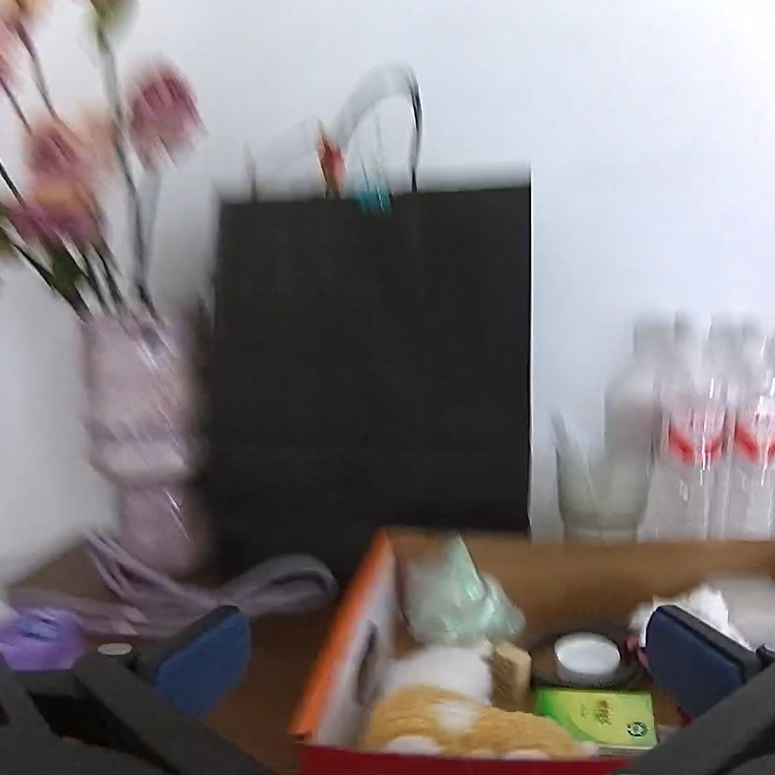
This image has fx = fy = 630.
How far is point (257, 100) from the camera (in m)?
0.513
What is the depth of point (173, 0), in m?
0.488
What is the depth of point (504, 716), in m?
0.272
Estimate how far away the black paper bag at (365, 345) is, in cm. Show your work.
Physical span ≈ 26.2 cm
Endpoints: (364, 550), (366, 209)
Span in pixels = √((366 - 364)² + (550 - 209)²) = 341 px
Depth = focal length · physical span / span in pixels = 630 · 26.2 / 341 = 48.4 cm
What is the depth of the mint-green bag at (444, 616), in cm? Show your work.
Physical span ≈ 6.5 cm
Endpoints: (415, 639), (493, 579)
Span in pixels = √((493 - 415)² + (639 - 579)²) = 98 px
Depth = focal length · physical span / span in pixels = 630 · 6.5 / 98 = 41.8 cm
